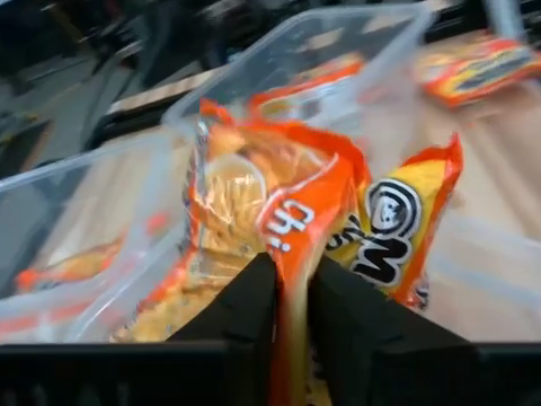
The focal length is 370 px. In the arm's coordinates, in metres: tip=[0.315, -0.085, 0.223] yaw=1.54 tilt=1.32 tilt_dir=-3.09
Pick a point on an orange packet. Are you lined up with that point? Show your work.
Orange packet: at (271, 193)
Where the gripper would land if lowered vertically: (290, 270)
Offset right in the picture ≈ 0.001 m
Offset up in the picture ≈ 0.010 m
Picture right, in the arm's axes = (cos(yaw), sin(yaw)) = (cos(1.54), sin(1.54)) = (0.031, 1.000)
Picture up, in the arm's axes = (-sin(yaw), cos(yaw)) = (-1.000, 0.031)
Move = offset right × picture right + offset up × picture up = 0.001 × (0.031, 1.000) + 0.010 × (-1.000, 0.031) = (-0.010, 0.001) m
Goal = tip + move = (0.315, -0.085) + (-0.010, 0.001) = (0.305, -0.084) m
Length of the move = √((-0.010)² + 0.001²) = 0.010 m
Lined up (within 0.02 m)? 0.010 < 0.02, so yes
